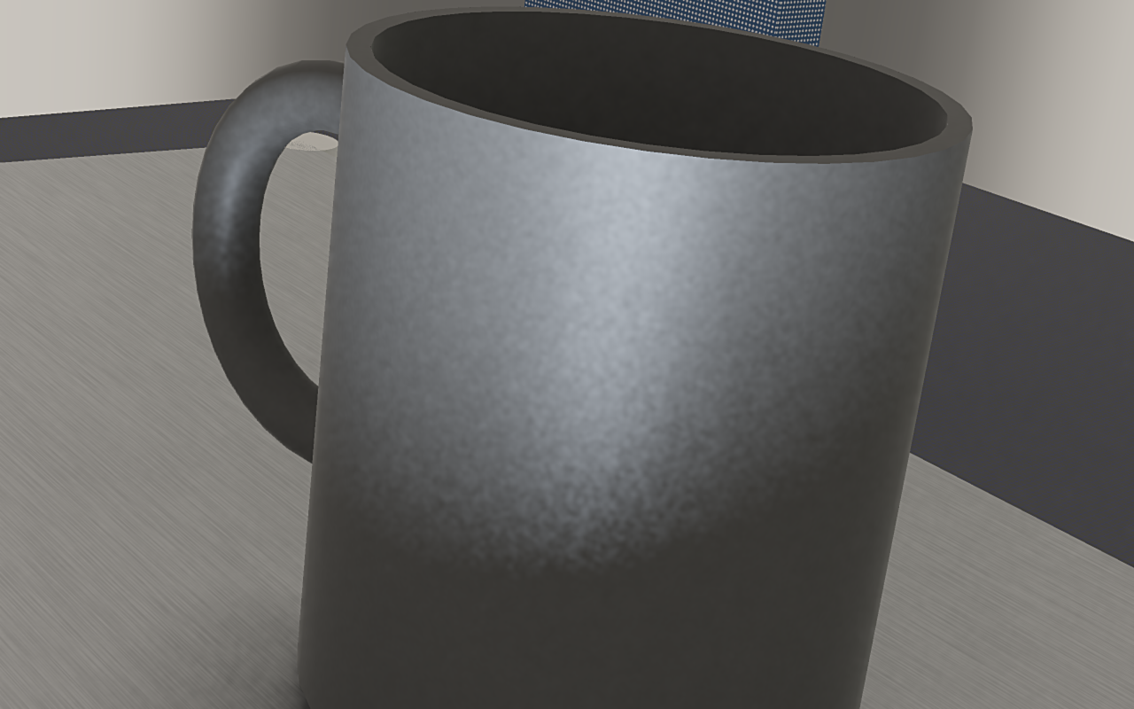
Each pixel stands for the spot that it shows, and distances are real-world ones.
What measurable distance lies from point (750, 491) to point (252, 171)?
98mm

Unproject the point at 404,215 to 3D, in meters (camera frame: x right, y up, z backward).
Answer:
(-0.018, 0.016, -0.223)

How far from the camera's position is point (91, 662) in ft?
0.856

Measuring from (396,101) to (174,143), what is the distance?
17.175 feet

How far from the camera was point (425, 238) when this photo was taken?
22.1 centimetres

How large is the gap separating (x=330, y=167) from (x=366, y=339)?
0.270 meters

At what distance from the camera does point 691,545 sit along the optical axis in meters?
0.224

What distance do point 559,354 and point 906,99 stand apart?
2.72 inches

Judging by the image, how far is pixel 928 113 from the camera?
251 millimetres

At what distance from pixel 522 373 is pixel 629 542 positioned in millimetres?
23

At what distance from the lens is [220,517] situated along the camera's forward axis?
30.5cm

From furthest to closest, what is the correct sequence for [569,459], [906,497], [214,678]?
[906,497] > [214,678] > [569,459]

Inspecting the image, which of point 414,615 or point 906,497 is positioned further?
point 906,497

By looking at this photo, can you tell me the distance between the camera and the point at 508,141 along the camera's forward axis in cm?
21.1

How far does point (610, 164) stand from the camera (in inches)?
8.21

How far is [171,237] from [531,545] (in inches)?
8.88

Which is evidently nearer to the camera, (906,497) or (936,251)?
(936,251)

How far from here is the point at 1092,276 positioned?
16.979 ft

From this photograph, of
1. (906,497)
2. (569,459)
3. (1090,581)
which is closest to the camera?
(569,459)

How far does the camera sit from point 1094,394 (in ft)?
14.150

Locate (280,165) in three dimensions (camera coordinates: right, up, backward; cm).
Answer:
(-7.2, 4.7, -49.3)

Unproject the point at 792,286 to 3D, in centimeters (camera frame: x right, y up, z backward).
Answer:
(2.5, 0.7, -21.6)
